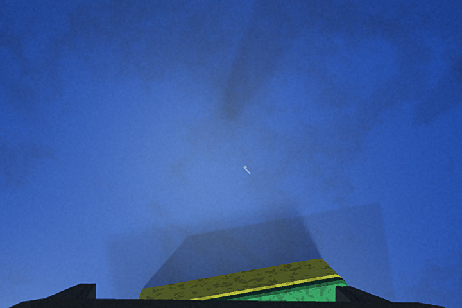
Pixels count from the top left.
In the left-right direction, the surface at (361, 99) is displaced from the claw by 3.2 inches to the right.
To aim the arm at the surface at (450, 226), jog it 5.1 inches to the right and 0.5 inches up.
To point right at the surface at (319, 196), I need to shift 2.4 inches to the right and 1.1 inches up.
Along the camera's viewing axis, the surface at (361, 99) is 7.9 inches out.
The approach depth from the fingertips to the surface at (450, 226) is about 2.7 inches.
For the fingertips to be even with the surface at (319, 196), the arm must advance 2.7 inches.
